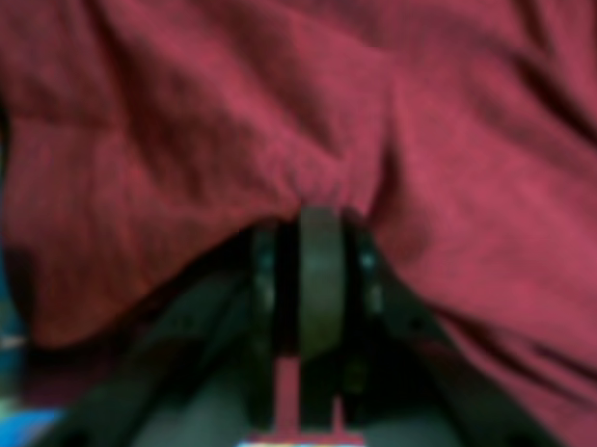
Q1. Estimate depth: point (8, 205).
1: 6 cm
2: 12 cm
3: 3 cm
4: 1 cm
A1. 2: 12 cm

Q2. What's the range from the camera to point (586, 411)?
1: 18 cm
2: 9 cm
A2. 1: 18 cm

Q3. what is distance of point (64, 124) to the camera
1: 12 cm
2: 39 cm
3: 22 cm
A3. 1: 12 cm

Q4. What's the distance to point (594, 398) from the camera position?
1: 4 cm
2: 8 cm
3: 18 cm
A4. 3: 18 cm

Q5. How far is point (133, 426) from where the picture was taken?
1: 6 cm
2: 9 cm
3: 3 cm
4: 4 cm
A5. 1: 6 cm

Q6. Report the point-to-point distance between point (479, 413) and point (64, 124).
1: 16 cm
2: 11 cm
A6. 2: 11 cm

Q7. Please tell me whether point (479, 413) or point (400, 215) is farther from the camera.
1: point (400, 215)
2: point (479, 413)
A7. 1: point (400, 215)

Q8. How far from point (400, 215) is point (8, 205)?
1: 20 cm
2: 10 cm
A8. 2: 10 cm

